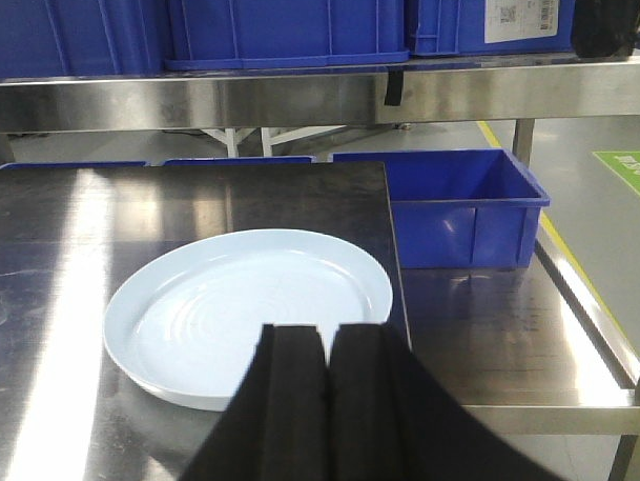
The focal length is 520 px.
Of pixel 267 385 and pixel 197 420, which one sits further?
pixel 197 420

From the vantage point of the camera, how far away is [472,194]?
122.5cm

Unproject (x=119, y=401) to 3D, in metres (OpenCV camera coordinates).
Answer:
(-0.112, 0.090, 0.298)

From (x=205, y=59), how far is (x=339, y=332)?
726mm

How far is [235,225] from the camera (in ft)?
1.613

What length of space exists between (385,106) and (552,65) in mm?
181

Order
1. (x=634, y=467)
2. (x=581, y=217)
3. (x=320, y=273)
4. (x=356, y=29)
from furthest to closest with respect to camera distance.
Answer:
(x=581, y=217) → (x=634, y=467) → (x=356, y=29) → (x=320, y=273)

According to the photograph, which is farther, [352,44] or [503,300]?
[503,300]

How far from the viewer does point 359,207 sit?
0.510 m

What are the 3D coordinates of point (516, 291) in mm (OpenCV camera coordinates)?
(394, 101, 1056)

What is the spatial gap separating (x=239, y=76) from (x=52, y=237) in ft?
0.860

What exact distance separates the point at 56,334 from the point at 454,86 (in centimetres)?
45.4

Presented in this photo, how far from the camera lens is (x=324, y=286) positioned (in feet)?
1.257

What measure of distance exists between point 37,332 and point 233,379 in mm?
151

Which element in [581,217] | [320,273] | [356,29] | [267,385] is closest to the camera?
[267,385]

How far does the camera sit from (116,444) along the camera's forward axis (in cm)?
27.3

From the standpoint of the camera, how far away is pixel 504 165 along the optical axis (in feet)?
3.811

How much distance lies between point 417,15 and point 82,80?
1.502 ft

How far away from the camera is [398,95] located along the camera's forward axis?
580mm

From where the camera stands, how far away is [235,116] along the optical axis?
607 millimetres

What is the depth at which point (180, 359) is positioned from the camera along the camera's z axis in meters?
0.324

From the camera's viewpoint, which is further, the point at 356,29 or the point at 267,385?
the point at 356,29

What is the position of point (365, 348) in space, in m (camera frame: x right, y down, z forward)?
(0.009, 0.022, 0.106)
